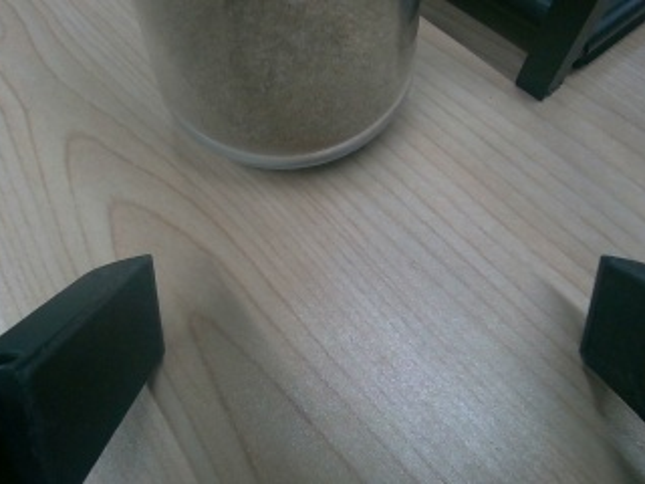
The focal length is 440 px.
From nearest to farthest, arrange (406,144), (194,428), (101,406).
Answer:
(101,406) → (194,428) → (406,144)

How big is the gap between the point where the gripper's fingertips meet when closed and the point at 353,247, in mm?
18

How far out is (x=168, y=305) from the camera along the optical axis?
12.4 centimetres

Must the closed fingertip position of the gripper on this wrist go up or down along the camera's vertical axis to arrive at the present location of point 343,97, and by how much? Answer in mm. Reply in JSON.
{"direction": "up", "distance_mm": 45}

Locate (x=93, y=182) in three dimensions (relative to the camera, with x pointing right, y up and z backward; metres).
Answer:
(-0.074, 0.019, -0.143)

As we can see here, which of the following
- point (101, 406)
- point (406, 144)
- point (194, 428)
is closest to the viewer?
point (101, 406)

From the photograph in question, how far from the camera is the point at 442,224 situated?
5.18 inches

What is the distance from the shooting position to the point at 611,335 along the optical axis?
0.083 m

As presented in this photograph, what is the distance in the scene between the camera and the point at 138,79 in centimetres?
16.4

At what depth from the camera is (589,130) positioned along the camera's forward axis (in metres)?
0.147

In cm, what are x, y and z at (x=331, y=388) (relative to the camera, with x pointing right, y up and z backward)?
(0.2, -3.7, -11.1)

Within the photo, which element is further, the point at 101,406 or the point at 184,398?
the point at 184,398

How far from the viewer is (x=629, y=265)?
8.1cm

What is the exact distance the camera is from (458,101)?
0.509 feet

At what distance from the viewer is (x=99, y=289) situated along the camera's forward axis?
0.242 feet

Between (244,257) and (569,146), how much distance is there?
4.43 inches

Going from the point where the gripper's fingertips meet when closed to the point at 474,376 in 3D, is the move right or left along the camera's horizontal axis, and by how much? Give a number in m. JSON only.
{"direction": "right", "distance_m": 0.028}

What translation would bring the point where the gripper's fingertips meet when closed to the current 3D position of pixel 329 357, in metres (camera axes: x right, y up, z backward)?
(-0.009, -0.024, -0.002)

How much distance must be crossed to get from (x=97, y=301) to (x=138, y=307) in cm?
1.1

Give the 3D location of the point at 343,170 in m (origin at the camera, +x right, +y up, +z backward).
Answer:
(0.007, 0.023, -0.142)

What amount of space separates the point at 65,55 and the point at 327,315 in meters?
0.147

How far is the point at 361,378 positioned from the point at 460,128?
0.091 m

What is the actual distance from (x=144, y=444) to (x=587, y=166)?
153 millimetres

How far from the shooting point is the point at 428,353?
11.4cm

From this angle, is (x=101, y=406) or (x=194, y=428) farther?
(x=194, y=428)
